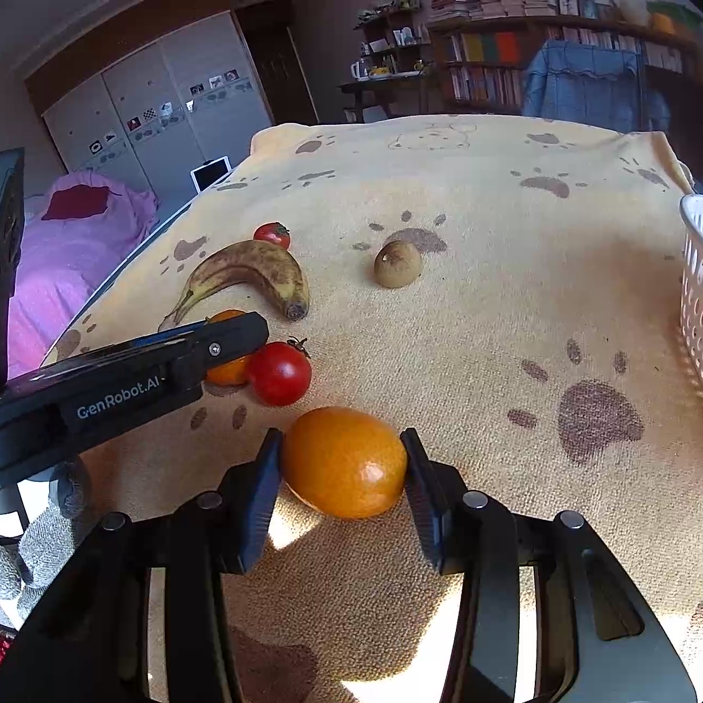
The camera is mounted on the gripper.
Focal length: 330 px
Should I tell a person facing the camera to turn to their left from the kiwi to find the smooth orange at (230, 374)?
=> no
If every pixel's x is replaced by the image width minus x, which side of the kiwi does the smooth orange at (230, 374) land on, right or left?
=> right
In standard image coordinates, where y grows downward, which of the red tomato at (281, 372) or the kiwi has the larger y value?
=> the red tomato
